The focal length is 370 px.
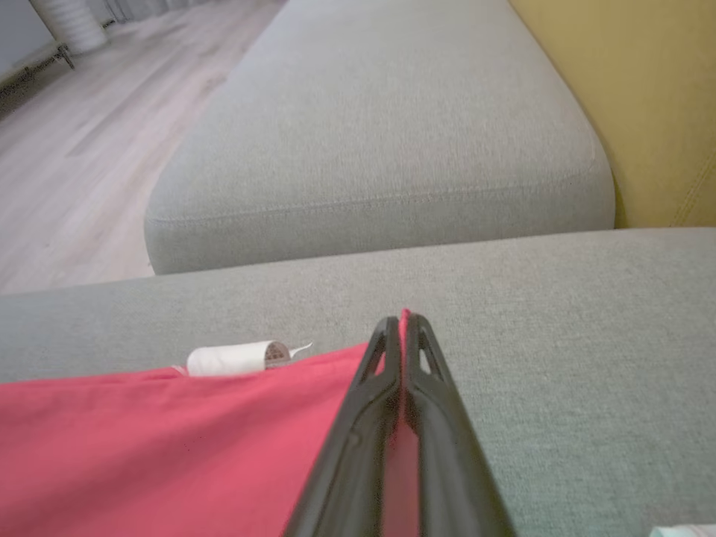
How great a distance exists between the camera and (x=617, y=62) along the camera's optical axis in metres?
0.380

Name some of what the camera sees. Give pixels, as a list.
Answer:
- curled white tag (233,359)

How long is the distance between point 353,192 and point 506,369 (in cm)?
25.2

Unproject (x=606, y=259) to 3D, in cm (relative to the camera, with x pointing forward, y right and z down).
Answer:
(23.4, 16.9, -0.7)

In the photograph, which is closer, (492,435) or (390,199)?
(492,435)

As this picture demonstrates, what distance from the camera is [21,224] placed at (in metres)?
1.214

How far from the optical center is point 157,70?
2.030 m

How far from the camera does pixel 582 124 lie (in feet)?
1.285

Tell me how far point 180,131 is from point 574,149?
142.4cm

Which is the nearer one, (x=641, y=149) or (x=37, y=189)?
(x=641, y=149)

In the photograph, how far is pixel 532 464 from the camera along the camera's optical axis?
0.146 metres

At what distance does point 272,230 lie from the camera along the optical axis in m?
0.402

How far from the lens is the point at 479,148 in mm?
374

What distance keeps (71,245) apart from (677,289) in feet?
4.267

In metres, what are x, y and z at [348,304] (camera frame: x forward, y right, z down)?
(0.239, -0.006, 0.024)

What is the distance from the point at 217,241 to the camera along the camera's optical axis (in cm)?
41.6

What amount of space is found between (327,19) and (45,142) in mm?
1539

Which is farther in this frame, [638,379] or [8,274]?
[8,274]
